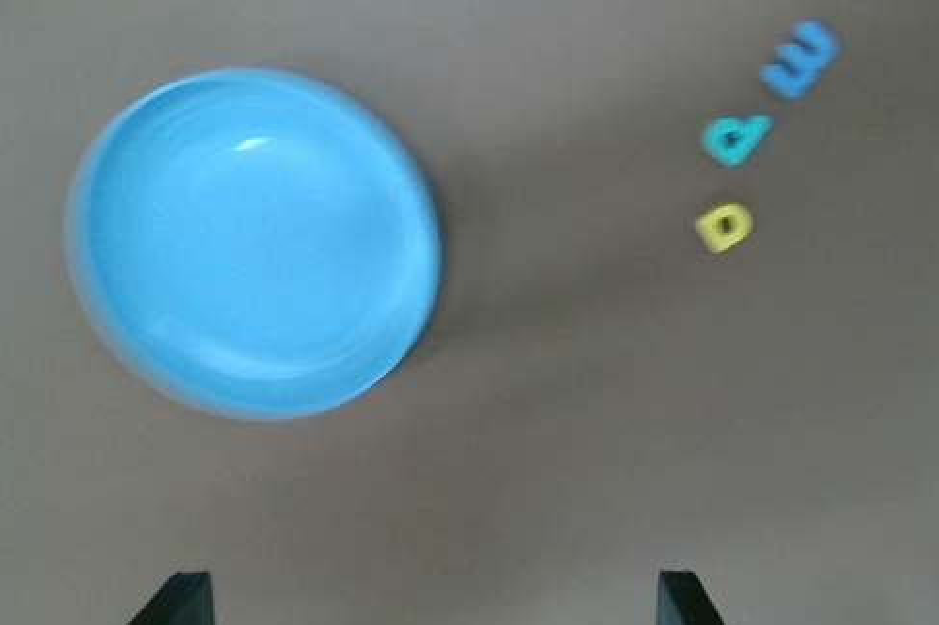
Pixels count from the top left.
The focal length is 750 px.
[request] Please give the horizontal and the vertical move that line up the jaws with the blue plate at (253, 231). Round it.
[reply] left by 5 in, up by 3 in
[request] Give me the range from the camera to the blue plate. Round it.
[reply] 17 in
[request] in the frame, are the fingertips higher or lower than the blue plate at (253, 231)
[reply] lower
